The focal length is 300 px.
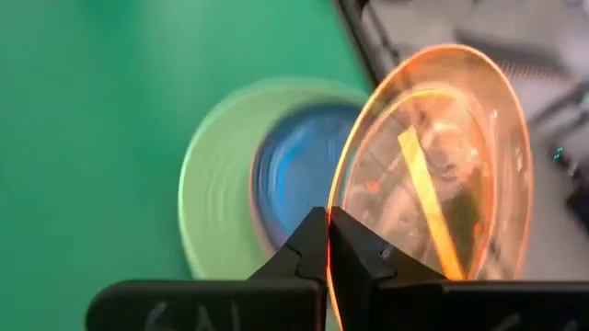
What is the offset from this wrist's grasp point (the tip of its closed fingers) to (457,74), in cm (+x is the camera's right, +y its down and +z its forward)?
(7.2, -6.6, 4.1)

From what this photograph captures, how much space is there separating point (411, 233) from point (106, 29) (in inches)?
14.03

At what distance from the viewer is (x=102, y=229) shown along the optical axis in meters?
0.22

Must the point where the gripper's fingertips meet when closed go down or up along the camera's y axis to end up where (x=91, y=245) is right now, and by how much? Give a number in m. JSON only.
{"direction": "down", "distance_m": 0.037}

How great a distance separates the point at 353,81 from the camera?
0.40 meters

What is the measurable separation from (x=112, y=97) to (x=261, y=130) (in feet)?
0.47

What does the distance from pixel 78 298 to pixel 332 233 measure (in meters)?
0.20

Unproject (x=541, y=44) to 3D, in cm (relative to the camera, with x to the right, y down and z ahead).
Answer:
(247.7, -124.0, 297.2)

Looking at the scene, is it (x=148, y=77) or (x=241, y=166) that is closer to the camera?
(x=241, y=166)

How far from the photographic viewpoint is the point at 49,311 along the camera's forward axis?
0.19m

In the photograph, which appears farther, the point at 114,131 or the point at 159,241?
the point at 114,131

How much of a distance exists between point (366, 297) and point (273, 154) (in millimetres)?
192

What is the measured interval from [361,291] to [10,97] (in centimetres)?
32.1

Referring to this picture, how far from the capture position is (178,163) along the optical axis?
263 millimetres

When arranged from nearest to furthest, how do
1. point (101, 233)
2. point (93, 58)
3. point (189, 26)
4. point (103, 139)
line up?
point (101, 233) → point (103, 139) → point (93, 58) → point (189, 26)

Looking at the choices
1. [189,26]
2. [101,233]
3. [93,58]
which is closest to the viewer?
[101,233]

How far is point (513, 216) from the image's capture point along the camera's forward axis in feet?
0.53

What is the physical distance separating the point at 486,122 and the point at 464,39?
2.94m

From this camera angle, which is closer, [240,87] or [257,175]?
[257,175]

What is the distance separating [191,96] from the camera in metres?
0.30

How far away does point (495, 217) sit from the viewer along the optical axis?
0.16 metres

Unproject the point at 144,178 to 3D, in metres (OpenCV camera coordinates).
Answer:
(-0.125, 0.009, 0.246)

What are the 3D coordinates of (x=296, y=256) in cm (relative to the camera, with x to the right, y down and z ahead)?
(0.0, 2.0, 6.8)

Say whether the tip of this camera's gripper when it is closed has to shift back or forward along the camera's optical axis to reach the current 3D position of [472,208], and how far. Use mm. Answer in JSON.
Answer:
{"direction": "forward", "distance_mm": 43}

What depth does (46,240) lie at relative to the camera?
203mm

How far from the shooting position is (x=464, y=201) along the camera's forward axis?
151 mm

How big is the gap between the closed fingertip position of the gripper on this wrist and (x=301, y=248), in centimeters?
3.9
